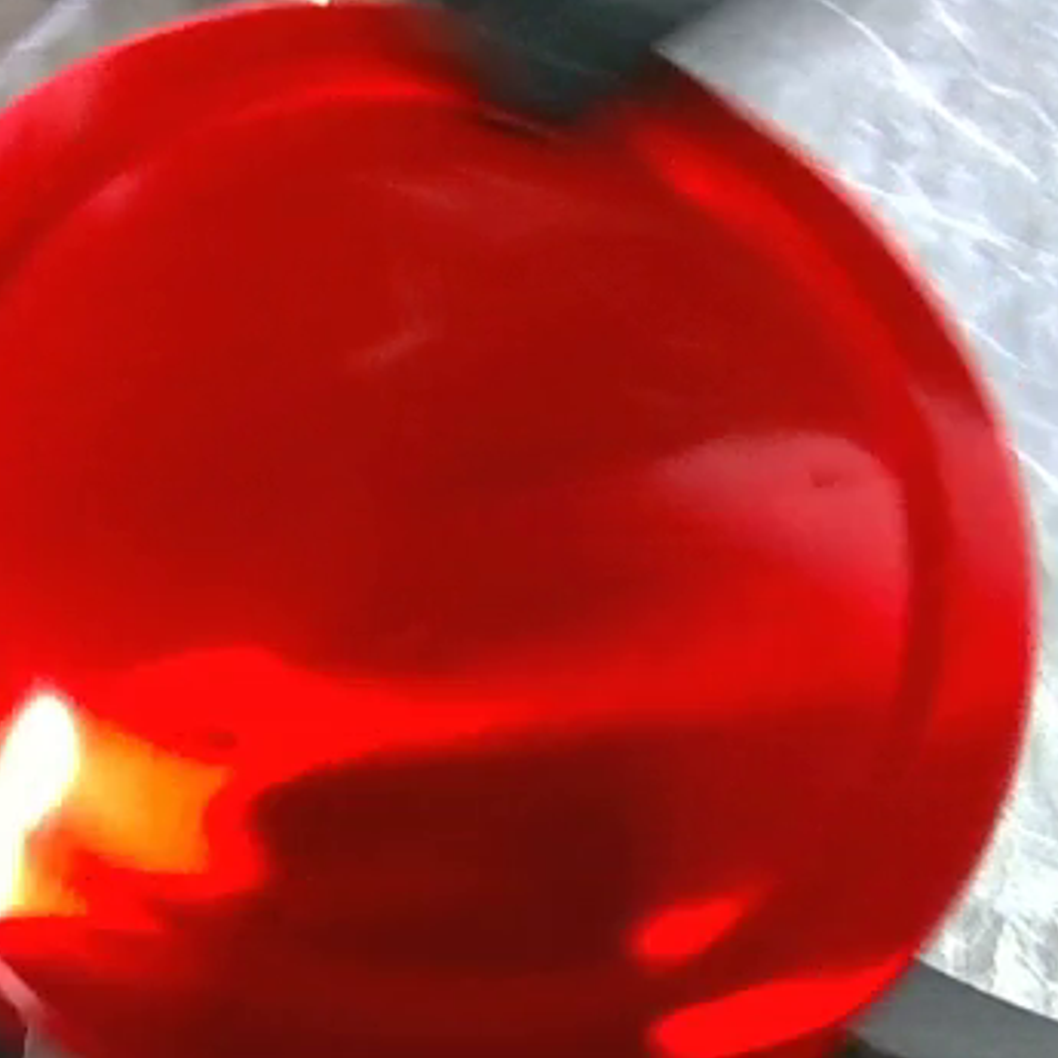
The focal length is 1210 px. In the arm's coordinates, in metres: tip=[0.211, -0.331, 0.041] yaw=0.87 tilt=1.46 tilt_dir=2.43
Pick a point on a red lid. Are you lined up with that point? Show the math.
Red lid: at (418, 587)
Spot straight below the gripper: (300, 882)
Gap right in the image ≈ -0.005 m, ignoring height (the point only appears right of the landing spot because of the viewpoint)
Gap up in the image ≈ -0.030 m, ignoring height (the point only appears above the landing spot because of the viewpoint)
Image right, in the arm's axes = (cos(yaw), sin(yaw)) = (cos(0.87), sin(0.87)) = (0.645, 0.764)
Image up, in the arm's axes = (-sin(yaw), cos(yaw)) = (-0.764, 0.645)
Move = gap right × image right + gap up × image up = -0.005 × (0.645, 0.764) + (-0.030) × (-0.764, 0.645) = (0.020, -0.023) m
Goal = tip + move = (0.211, -0.331) + (0.020, -0.023) = (0.231, -0.354) m
Distance to move = √(0.020² + (-0.023)²) = 0.030 m
Lined up (within 0.02 m)? 0.030 ≥ 0.02, so no
